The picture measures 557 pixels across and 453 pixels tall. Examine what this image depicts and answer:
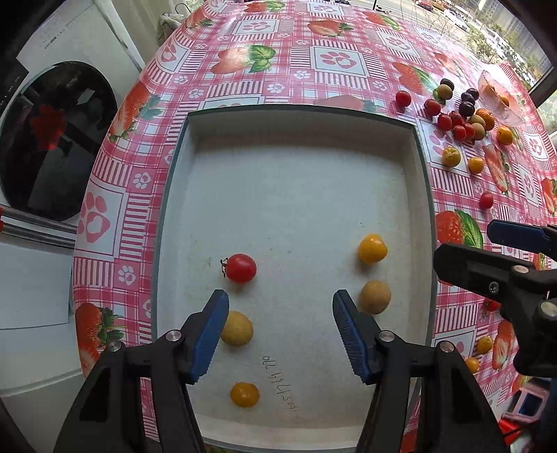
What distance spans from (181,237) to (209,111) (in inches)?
4.47

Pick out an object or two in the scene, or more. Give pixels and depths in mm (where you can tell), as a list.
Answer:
- red cherry tomato (240,267): 147 mm
- shallow white tray (299,195): 174 mm
- clear glass dish (501,94)
- orange tomato (371,248): 147 mm
- small orange fruit (244,394): 132 mm

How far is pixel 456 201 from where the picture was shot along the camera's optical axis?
0.172m

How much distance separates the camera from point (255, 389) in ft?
0.461

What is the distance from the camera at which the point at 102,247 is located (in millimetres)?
152

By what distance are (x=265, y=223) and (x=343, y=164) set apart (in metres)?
0.087

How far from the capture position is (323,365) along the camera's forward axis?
0.150 meters

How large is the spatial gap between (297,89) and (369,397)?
1.052 ft

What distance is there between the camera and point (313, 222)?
0.558 ft

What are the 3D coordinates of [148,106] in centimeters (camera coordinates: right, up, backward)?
(-15.4, 15.2, -18.1)

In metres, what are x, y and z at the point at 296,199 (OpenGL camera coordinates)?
(0.013, 0.031, -0.174)

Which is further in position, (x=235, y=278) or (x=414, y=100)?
(x=414, y=100)

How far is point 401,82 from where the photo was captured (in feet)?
0.657

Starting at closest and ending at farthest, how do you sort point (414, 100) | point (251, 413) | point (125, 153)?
point (251, 413) → point (125, 153) → point (414, 100)

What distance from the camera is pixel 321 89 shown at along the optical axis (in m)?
0.198

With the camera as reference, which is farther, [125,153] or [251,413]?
[125,153]

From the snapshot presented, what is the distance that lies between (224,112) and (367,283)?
18.3cm

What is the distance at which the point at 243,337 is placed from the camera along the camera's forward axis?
13.8 cm
